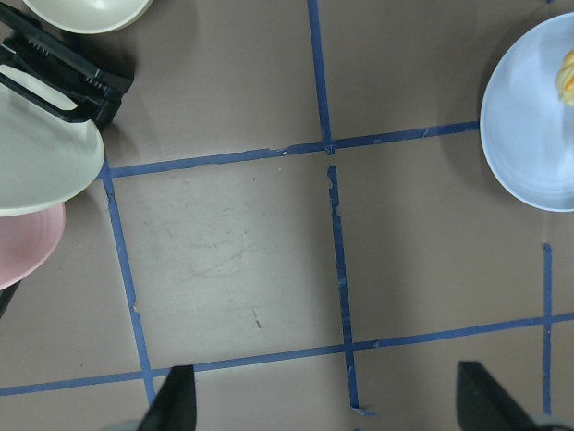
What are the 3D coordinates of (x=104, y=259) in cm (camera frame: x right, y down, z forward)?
(-20.3, 4.9, 47.9)

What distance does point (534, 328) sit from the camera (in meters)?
0.514

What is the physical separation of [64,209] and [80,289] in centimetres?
11.1

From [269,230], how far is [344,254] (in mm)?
90

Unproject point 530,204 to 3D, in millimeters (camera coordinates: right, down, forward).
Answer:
(258, -11, 454)

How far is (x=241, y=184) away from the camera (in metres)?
0.467

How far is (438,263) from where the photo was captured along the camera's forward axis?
0.493m

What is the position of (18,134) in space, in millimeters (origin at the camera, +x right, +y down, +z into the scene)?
(-251, -76, 403)

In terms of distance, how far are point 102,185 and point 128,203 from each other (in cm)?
3.4

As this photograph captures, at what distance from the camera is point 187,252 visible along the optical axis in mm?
480

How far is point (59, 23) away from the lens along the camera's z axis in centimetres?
39.2

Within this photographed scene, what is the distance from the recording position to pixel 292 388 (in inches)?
20.42

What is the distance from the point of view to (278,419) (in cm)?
52.6

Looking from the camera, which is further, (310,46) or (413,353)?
(413,353)

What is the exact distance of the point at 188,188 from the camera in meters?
0.466

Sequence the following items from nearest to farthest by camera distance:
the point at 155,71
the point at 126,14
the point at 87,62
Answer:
the point at 87,62, the point at 126,14, the point at 155,71

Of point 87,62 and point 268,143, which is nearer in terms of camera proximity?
point 87,62

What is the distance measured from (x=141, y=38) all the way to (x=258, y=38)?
0.385 ft

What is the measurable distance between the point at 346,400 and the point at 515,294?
0.239 metres

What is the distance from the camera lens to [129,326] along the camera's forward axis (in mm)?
496

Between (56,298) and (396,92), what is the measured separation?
0.440 meters

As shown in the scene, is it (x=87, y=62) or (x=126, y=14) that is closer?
(x=87, y=62)

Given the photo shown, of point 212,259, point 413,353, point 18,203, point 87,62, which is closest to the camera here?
point 18,203
